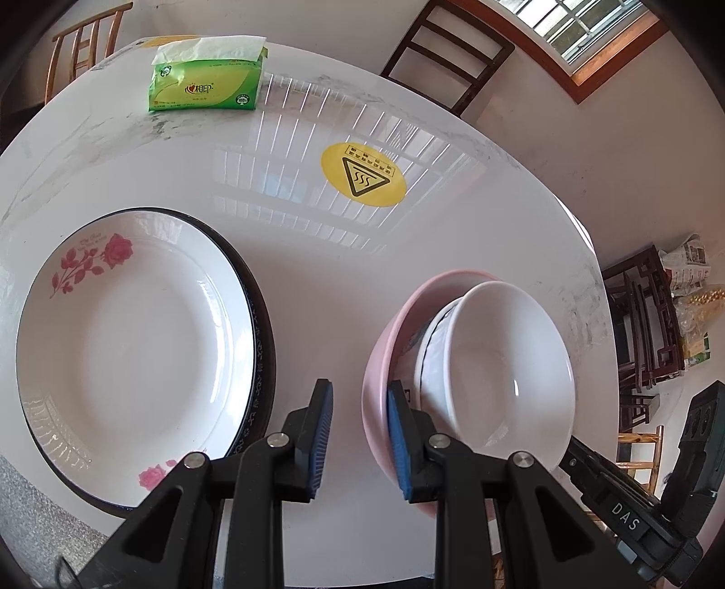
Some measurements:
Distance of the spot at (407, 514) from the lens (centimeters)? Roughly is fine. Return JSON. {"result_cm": 18}
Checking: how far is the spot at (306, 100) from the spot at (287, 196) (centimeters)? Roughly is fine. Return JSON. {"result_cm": 19}
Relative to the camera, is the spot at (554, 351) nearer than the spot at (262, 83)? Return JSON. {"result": true}
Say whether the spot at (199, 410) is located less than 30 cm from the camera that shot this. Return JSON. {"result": true}
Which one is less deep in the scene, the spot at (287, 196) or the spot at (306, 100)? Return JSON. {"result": "spot at (287, 196)"}
